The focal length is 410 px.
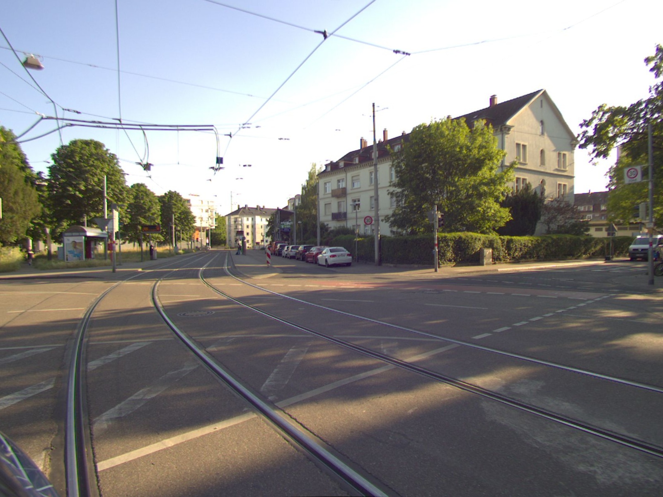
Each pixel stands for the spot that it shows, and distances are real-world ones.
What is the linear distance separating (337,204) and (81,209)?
35.4 m

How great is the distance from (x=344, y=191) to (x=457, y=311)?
56723 mm

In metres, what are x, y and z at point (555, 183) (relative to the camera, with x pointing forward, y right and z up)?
(47.19, 25.80, 7.31)

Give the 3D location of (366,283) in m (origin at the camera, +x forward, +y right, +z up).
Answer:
(16.09, 1.35, -1.34)

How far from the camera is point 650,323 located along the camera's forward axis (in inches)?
287

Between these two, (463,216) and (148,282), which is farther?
(463,216)

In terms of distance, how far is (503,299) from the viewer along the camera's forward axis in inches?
430

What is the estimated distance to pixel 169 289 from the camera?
1472 centimetres

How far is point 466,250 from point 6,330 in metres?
22.8

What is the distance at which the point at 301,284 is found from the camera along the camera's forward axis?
15.9 meters

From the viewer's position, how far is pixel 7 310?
32.4 ft

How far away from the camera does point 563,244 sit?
31521 millimetres

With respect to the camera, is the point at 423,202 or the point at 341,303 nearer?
the point at 341,303

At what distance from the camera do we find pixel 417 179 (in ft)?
94.8

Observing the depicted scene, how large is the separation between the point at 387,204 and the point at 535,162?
62.8 ft

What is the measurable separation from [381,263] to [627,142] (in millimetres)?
14948

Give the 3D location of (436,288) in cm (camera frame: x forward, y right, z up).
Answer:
(1414, 363, -133)

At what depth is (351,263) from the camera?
2850 centimetres

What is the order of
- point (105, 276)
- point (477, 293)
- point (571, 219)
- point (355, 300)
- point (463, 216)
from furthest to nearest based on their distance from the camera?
point (571, 219), point (463, 216), point (105, 276), point (477, 293), point (355, 300)

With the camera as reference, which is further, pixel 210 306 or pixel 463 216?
pixel 463 216

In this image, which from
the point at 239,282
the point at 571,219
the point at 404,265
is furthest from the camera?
the point at 571,219

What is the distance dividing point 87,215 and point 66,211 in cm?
224

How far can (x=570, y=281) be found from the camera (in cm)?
1658
